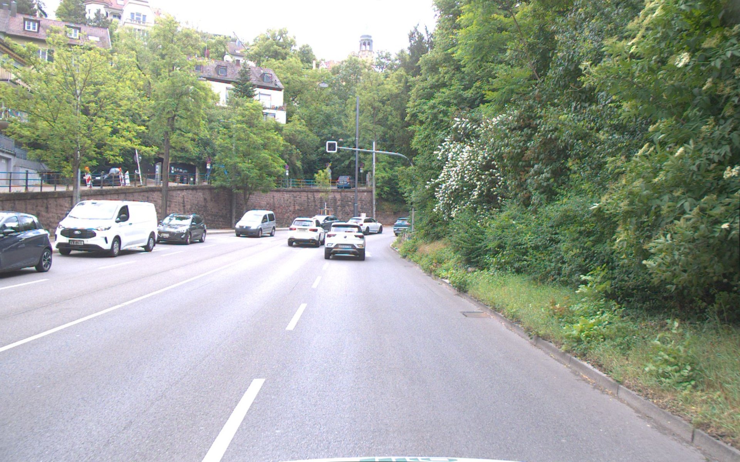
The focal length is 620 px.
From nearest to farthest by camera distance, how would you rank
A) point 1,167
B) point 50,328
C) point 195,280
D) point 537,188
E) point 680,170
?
point 680,170, point 50,328, point 537,188, point 195,280, point 1,167

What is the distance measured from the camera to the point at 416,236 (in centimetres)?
3513

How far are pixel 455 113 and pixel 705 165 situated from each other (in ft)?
49.6

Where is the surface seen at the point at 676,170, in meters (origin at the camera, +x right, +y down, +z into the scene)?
(2.68, -0.49, 5.55)

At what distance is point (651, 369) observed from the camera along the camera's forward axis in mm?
5771

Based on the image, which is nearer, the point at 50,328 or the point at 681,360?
the point at 681,360

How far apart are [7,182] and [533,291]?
43.6 m

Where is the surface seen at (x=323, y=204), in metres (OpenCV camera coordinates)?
(-5.71, -2.39, 67.43)

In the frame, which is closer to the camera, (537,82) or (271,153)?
(537,82)

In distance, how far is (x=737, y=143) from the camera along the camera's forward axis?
206 inches

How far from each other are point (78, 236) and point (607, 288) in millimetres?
19336

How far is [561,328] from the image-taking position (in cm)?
806

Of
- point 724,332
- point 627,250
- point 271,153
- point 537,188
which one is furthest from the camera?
point 271,153

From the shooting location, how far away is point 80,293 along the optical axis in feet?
42.2

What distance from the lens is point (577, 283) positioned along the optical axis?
10020 mm

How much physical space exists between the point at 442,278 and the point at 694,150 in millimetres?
12834

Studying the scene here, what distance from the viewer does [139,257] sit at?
23.0 metres

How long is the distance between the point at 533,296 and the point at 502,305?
23.3 inches

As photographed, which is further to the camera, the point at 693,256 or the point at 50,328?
the point at 50,328

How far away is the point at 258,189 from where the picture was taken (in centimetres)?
5962

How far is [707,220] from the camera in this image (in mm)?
5351

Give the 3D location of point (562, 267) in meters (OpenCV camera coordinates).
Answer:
(3.44, 0.71, 11.51)

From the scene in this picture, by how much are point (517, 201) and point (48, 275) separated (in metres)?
12.3
